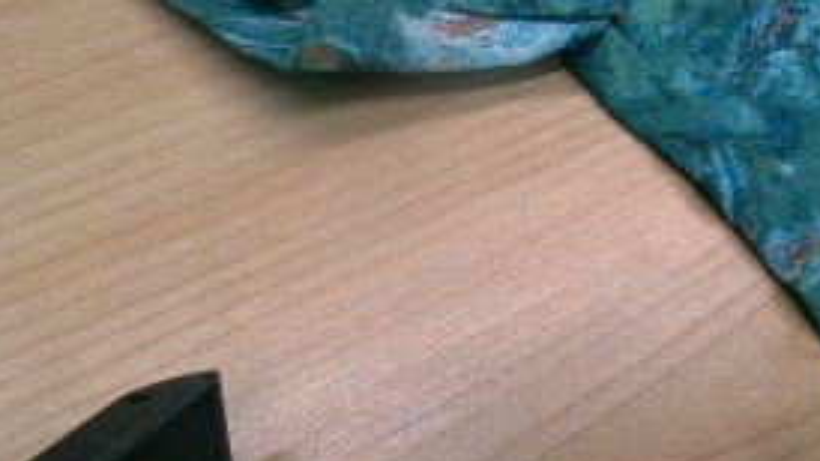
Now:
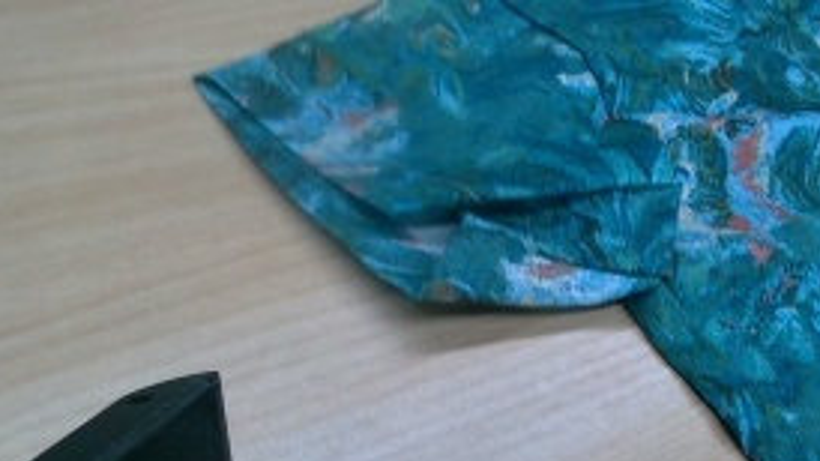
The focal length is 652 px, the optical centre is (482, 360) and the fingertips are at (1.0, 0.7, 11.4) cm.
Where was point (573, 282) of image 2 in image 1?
[495, 37]
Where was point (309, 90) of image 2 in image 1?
out of view
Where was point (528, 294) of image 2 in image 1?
[434, 54]
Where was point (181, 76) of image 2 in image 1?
out of view
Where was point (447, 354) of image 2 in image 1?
[346, 146]
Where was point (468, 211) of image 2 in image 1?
out of view
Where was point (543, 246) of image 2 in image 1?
[456, 1]
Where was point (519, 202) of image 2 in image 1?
out of view
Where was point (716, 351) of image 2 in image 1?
[687, 102]
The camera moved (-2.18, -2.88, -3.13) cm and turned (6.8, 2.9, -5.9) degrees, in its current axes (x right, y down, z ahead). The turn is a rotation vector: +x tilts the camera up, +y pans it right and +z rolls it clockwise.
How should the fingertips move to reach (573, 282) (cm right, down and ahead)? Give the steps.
Same point in image 1: (495, 37)
Lens distortion: small
Corrected for the turn = (495, 37) rotated by (-6.8, -2.9, 5.9) degrees = (490, 130)
Disparity in y = 130 - 282 = -152 px
Pixels from centre = 130 - 360 = -230 px
Depth = (focal length * move down - pixels from centre * move ahead) / disparity = (652 * (-2.88) - (-230) * (-3.13)) / (-152) = (-1877.76 - 719.9) / (-152) = -2597.66 / (-152) = 17.1 cm
Right of the camera = (x - centre x) * depth / focal length = (573 - 482) * 17.1 / 652 = 2.4 cm
Down from the camera = (y - centre y) * depth / focal length = (282 - 360) * 17.1 / 652 = -2.0 cm
From the fingertips = (right, down, depth) - fingertips = (2.4, -2.0, 17.1) - (1.0, 0.7, 11.4) = (1.4, -2.7, 5.7) cm
Would the fingertips close on that exact spot? no
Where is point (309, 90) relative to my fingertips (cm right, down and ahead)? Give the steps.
Same point in image 1: out of view, so can't triangulate
Estimated depth: about 21.2 cm
Right of the camera = (x - centre x) * depth / focal length = (309 - 482) * 21.2 / 652 = -5.6 cm
Down from the camera = (y - centre y) * depth / focal length = (90 - 360) * 21.2 / 652 = -8.8 cm
From the fingertips = (right, down, depth) - fingertips = (-5.6, -8.8, 21.2) - (1.0, 0.7, 11.4) = (-6.6, -9.5, 9.8) cm
Would the fingertips close on that exact spot? no
